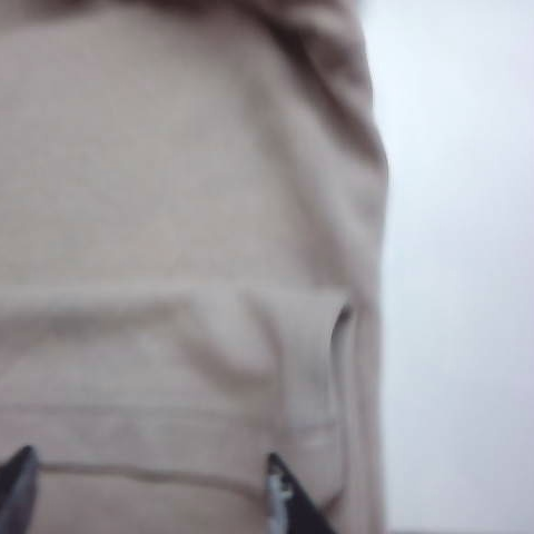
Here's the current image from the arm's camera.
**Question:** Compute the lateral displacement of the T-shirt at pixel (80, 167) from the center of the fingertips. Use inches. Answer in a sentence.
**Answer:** The horizontal offset in the image from the tool tip to the T-shirt at pixel (80, 167) is 1.6 in left.

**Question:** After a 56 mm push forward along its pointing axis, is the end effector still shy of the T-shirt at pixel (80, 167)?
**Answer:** Yes

